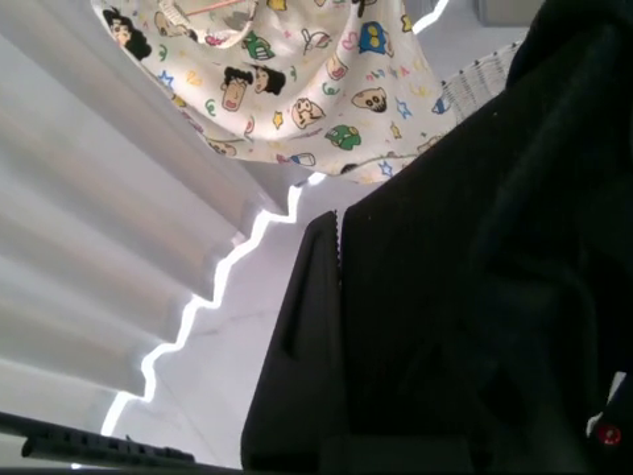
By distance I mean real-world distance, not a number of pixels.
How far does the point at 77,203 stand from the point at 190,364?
2.039ft

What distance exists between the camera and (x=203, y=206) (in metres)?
1.39

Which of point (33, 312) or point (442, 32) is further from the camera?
point (442, 32)

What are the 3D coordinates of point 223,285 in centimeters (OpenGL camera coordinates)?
(-32.6, -17.0, -149.6)

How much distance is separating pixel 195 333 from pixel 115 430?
1.329ft

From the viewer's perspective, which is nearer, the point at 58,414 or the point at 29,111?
the point at 29,111

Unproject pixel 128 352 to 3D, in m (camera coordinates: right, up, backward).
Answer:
(-0.638, -0.393, -1.433)

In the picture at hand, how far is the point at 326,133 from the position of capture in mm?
606

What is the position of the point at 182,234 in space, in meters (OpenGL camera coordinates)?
(-0.434, 0.010, -1.378)

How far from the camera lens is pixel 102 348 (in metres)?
1.35

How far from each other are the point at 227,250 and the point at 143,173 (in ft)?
1.45

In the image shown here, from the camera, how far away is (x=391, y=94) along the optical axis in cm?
52.1

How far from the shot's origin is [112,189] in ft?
3.80

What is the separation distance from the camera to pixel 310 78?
0.53m

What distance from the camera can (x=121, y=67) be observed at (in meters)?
1.02

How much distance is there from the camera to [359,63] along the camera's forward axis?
0.49 meters

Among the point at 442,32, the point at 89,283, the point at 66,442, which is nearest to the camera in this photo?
the point at 66,442

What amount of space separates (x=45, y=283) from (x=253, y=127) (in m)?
0.88

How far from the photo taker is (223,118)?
23.20 inches

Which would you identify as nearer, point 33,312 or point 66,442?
point 66,442

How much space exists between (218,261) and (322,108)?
1078 mm

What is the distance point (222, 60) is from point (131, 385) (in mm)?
1225

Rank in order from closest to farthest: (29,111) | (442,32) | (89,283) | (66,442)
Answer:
(66,442) → (29,111) → (89,283) → (442,32)
